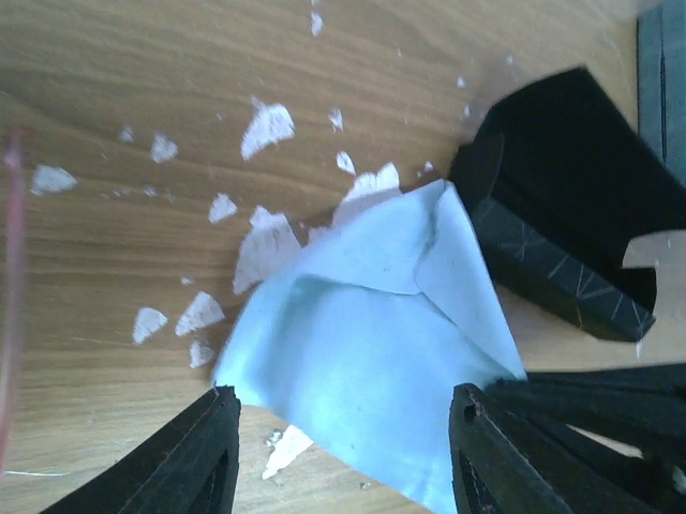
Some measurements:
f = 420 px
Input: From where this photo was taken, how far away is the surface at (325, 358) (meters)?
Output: 0.158 m
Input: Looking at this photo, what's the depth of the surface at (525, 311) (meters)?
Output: 0.242 m
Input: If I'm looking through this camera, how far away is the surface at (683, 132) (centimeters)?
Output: 29.2 cm
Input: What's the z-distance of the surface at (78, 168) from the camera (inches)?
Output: 5.0 in
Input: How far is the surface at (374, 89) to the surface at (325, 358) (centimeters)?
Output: 11.9 cm
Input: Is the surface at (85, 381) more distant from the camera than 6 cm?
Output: yep
